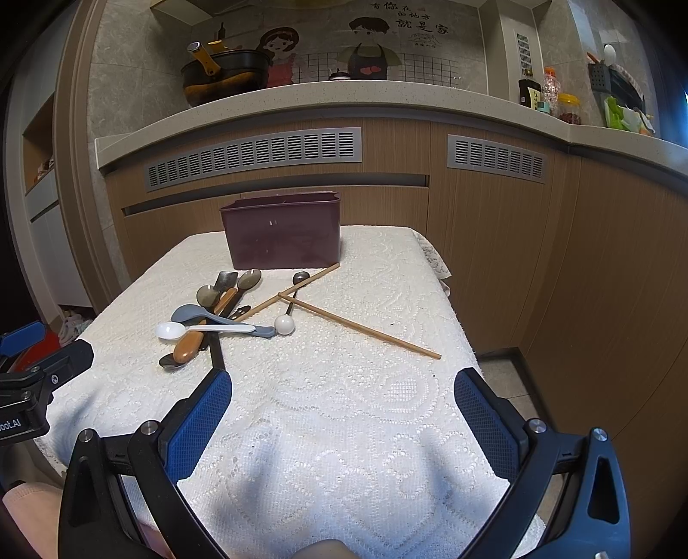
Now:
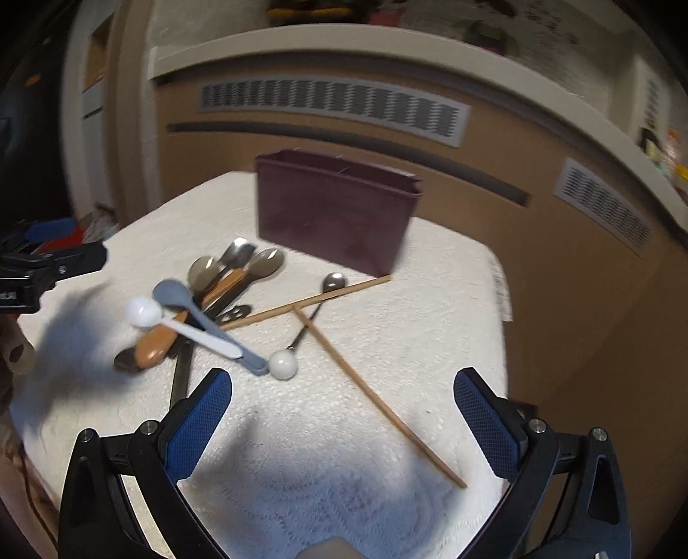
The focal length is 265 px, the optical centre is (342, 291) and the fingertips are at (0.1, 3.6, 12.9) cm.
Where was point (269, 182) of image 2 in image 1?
[234, 224]
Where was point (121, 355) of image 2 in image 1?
[162, 361]
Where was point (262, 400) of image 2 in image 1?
[278, 350]
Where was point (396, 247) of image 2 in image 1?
[337, 246]
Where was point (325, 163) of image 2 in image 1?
[269, 200]
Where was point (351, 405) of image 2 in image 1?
[338, 334]
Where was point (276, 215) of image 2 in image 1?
[243, 251]
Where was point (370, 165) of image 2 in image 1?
[301, 193]
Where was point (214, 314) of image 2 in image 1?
[225, 316]
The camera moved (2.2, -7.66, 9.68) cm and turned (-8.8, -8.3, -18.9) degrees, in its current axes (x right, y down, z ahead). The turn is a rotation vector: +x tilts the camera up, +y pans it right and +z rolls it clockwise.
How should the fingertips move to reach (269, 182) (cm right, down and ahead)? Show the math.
In image 1: (234, 224)
Lens distortion: small
Without the rotation = (234, 224) rotated by (8.8, 8.3, 18.9) degrees = (305, 157)
Shift in x = 305 − 269 = 36 px
Pixels from centre = 305 − 342 = -37 px
Depth = (focal length × move right − pixels from centre × move ahead) / shift = (265 × 2.2 − (-37) × 9.68) / 36 = (583 − (-358.16)) / 36 = 941.16 / 36 = 26.1 cm
Right of the camera ≈ -7.8 cm
Down from the camera ≈ -11.8 cm
From the fingertips = (right, down, depth) − fingertips = (-7.8, -11.8, 26.1) − (0.1, 3.6, 12.9) = (-7.9, -15.4, 13.2) cm
If I closed now, would that point be between the fingertips? no
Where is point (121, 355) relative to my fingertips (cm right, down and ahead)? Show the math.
In image 1: (162, 361)
Lens distortion: too large to triangulate
Depth by eye ≈ 15.7 cm
Right of the camera ≈ -18.2 cm
Down from the camera ≈ 5.3 cm
From the fingertips = (right, down, depth) − fingertips = (-18.2, 5.3, 15.7) − (0.1, 3.6, 12.9) = (-18.3, 1.7, 2.8) cm
If I closed now, would that point be between the fingertips? no
